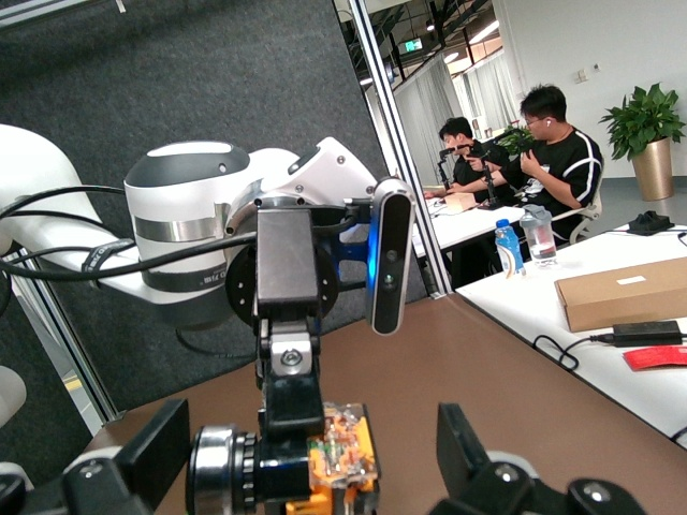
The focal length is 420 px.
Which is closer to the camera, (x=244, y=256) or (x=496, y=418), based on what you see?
(x=244, y=256)

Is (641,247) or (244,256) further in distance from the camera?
(641,247)

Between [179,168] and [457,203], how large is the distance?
2.593m

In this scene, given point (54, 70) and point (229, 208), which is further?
point (54, 70)

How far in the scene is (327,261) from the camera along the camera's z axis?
0.911 ft

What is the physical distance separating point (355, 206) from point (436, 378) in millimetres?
754

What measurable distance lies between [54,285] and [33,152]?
103.9 cm

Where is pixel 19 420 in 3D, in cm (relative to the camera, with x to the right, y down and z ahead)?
(-85.6, 42.1, 108.0)

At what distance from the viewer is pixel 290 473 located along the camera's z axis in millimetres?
150

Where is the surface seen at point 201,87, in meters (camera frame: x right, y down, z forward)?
(-0.446, -0.529, 1.269)

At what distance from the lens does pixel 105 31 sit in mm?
1204

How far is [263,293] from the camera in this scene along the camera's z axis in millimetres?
204

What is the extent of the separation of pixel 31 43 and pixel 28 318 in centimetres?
79.6

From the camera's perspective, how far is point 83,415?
1.285 metres

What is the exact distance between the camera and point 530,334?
0.974 metres

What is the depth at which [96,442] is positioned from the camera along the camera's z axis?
1192 millimetres

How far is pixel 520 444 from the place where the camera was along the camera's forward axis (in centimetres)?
67.2

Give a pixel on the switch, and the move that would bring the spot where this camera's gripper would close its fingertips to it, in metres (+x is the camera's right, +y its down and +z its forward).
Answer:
(340, 457), offset (0.009, 0.016, -0.006)
